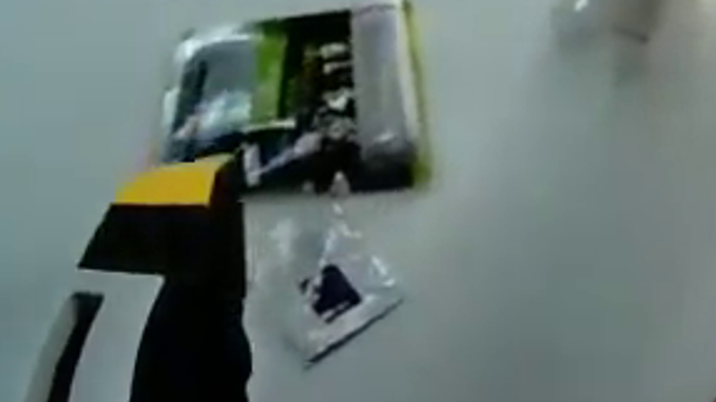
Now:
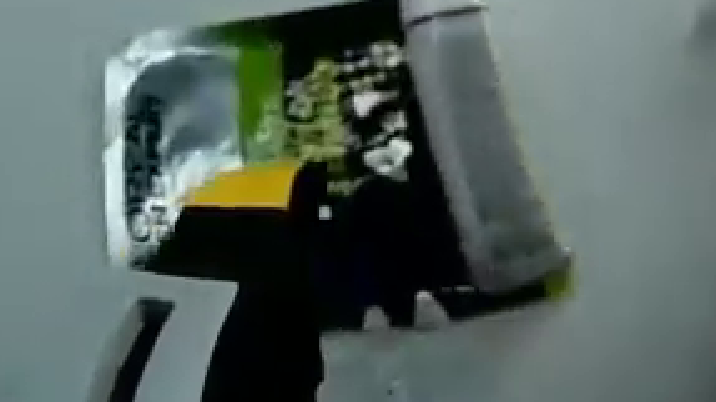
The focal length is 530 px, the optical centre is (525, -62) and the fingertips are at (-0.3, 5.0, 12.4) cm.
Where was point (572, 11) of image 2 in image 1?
[469, 16]
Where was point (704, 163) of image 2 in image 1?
[540, 110]
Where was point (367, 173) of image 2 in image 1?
[324, 105]
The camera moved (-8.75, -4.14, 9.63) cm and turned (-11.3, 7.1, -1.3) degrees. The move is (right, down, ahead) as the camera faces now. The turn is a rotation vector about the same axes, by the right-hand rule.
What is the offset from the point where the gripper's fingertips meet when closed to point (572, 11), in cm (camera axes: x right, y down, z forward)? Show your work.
Same point in image 1: (469, 16)
Lens distortion: small
Corrected for the turn = (469, 16) rotated by (11.3, -7.1, 1.3) degrees = (401, -91)
Parallax in x = 401 − 572 = -171 px
Pixels from centre = 401 − 525 = -124 px
Depth = (focal length × move right − pixels from centre × move ahead) ÷ parallax = (530 × (-8.75) − (-124) × 9.63) ÷ (-171) = (-4637.5 − (-1194.12)) ÷ (-171) = -3443.38 ÷ (-171) = 20.1 cm
Right of the camera = (x − centre x) × depth ÷ focal length = (572 − 525) × 20.1 ÷ 530 = 1.8 cm
Down from the camera = (y − centre y) × depth ÷ focal length = (11 − (-62)) × 20.1 ÷ 530 = 2.8 cm
From the fingertips = (right, down, depth) − fingertips = (1.8, 2.8, 20.1) − (-0.3, 5.0, 12.4) = (2.1, -2.2, 7.7) cm
Between the fingers? no
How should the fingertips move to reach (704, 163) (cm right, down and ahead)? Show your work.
Same point in image 1: (540, 110)
Lens distortion: too large to triangulate
Depth by eye ≈ 16.7 cm
Right of the camera ≈ 6.3 cm
Down from the camera ≈ 7.9 cm
From the fingertips = (right, down, depth) − fingertips = (6.3, 7.9, 16.7) − (-0.3, 5.0, 12.4) = (6.6, 2.9, 4.3) cm
Between the fingers? no
